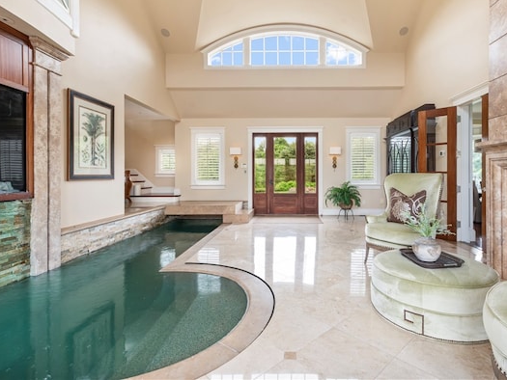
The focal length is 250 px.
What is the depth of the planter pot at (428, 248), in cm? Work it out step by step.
Edge pixels: (412, 249), (441, 249)
Real span ≈ 23.3 cm
Span in the image = 441 − 412 = 29 px
Depth = focal length × real span ÷ span in the image = 250 × 23.3 ÷ 29 = 200.9 cm
